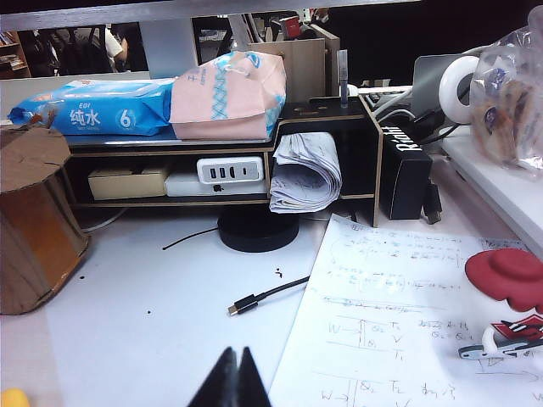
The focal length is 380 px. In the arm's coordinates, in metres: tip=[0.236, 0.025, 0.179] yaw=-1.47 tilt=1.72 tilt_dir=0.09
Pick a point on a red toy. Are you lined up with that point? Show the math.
Red toy: pixel (509, 275)
Going straight down, the gripper lands: below the picture
Offset right in the picture ≈ 0.163 m
Offset up in the picture ≈ 0.156 m
Picture right, in the arm's axes = (cos(yaw), sin(yaw)) = (cos(-1.47), sin(-1.47)) = (0.101, -0.995)
Picture up, in the arm's axes = (-sin(yaw), cos(yaw)) = (0.995, 0.101)
Move = offset right * picture right + offset up * picture up = 0.163 * (0.101, -0.995) + 0.156 * (0.995, 0.101) = (0.172, -0.146) m
New position = tip + move = (0.236, 0.025) + (0.172, -0.146) = (0.408, -0.121) m
Length of the move = sqrt(0.172^2 + (-0.146)^2) = 0.226 m
Lined up (within 0.02 m)? 0.226 >= 0.02, so no
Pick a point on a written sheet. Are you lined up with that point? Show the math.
Written sheet: pixel (399, 322)
Going straight down, the gripper lands: below the picture
Offset right in the picture ≈ 0.100 m
Offset up in the picture ≈ 0.190 m
Picture right, in the arm's axes = (cos(yaw), sin(yaw)) = (cos(-1.47), sin(-1.47)) = (0.101, -0.995)
Picture up, in the arm's axes = (-sin(yaw), cos(yaw)) = (0.995, 0.101)
Move = offset right * picture right + offset up * picture up = 0.100 * (0.101, -0.995) + 0.190 * (0.995, 0.101) = (0.199, -0.080) m
New position = tip + move = (0.236, 0.025) + (0.199, -0.080) = (0.435, -0.055) m
Length of the move = sqrt(0.199^2 + (-0.080)^2) = 0.214 m
Lined up (within 0.02 m)? 0.214 >= 0.02, so no
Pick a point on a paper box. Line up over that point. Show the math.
Paper box: pixel (34, 230)
Going straight down, the gripper lands: below the picture
Offset right in the picture ≈ -0.228 m
Offset up in the picture ≈ 0.246 m
Picture right, in the arm's axes = (cos(yaw), sin(yaw)) = (cos(-1.47), sin(-1.47)) = (0.101, -0.995)
Picture up, in the arm's axes = (-sin(yaw), cos(yaw)) = (0.995, 0.101)
Move = offset right * picture right + offset up * picture up = -0.228 * (0.101, -0.995) + 0.246 * (0.995, 0.101) = (0.222, 0.252) m
New position = tip + move = (0.236, 0.025) + (0.222, 0.252) = (0.458, 0.277) m
Length of the move = sqrt(0.222^2 + 0.252^2) = 0.336 m
Lined up to begin with (within 0.02 m)? 0.336 >= 0.02, so no
